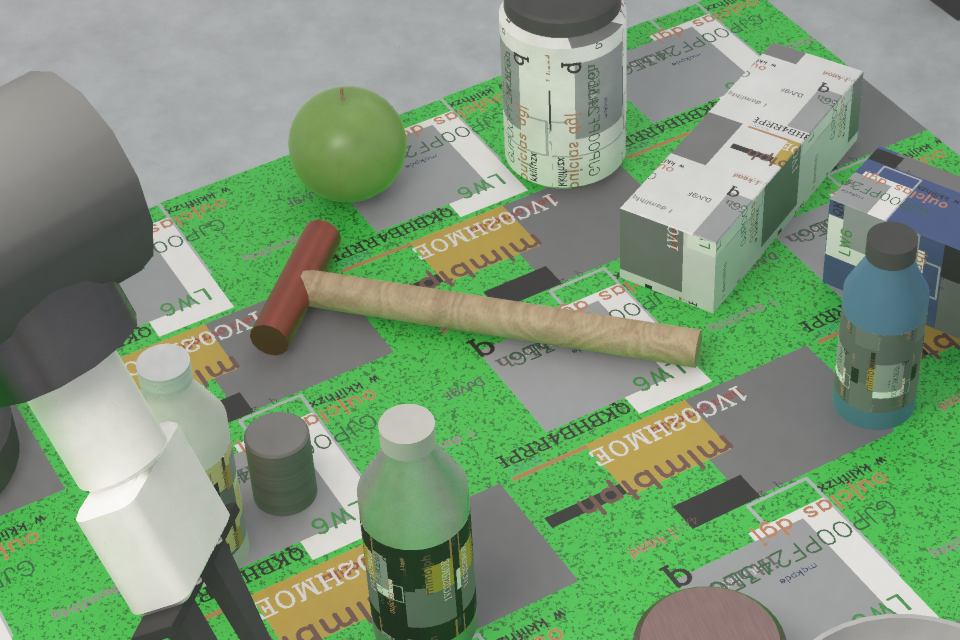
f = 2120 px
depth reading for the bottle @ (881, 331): 127 centimetres.
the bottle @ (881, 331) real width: 5 centimetres.
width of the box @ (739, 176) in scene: 9 centimetres.
